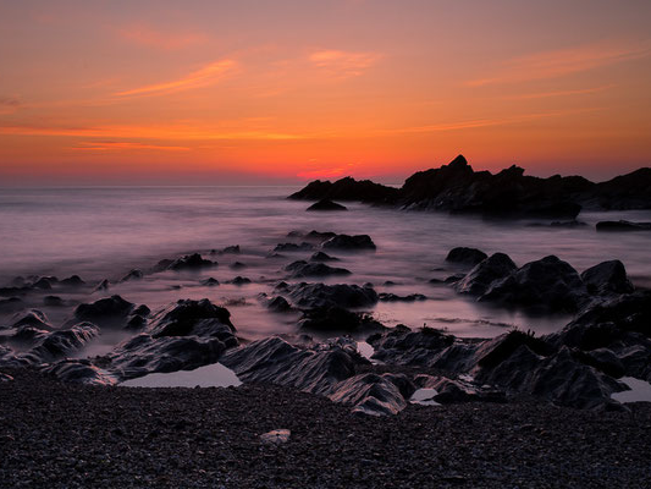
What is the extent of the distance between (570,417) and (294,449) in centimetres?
355

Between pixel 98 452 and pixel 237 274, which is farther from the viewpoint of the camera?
pixel 237 274

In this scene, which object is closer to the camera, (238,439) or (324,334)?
(238,439)

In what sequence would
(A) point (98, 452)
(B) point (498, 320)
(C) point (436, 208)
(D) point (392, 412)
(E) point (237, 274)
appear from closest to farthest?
(A) point (98, 452)
(D) point (392, 412)
(B) point (498, 320)
(E) point (237, 274)
(C) point (436, 208)

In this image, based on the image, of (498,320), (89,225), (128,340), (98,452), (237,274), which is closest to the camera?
(98,452)

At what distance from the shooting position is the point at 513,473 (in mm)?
5428

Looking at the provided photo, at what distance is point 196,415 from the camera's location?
275 inches

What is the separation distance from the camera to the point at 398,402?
7.56 m

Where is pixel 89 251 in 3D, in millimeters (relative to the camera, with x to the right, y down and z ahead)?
(-13396, 385, 32179)

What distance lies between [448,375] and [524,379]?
1.17 meters

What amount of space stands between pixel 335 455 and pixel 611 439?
3.11 meters

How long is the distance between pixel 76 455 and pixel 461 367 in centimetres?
637

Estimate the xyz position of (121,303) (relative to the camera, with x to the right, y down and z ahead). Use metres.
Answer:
(-5.16, 1.50, 14.35)

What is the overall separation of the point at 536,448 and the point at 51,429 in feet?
17.2

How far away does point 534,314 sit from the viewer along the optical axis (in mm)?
15471

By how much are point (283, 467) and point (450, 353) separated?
17.5 feet

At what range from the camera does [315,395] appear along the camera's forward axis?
26.7 feet

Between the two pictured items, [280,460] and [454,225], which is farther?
[454,225]

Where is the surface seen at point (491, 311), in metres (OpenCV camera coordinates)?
(4.60, 1.85, 15.97)

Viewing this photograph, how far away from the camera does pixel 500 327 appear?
14235mm

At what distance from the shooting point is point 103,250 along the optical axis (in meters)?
33.2

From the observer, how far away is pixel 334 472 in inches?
213

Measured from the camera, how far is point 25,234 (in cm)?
4125
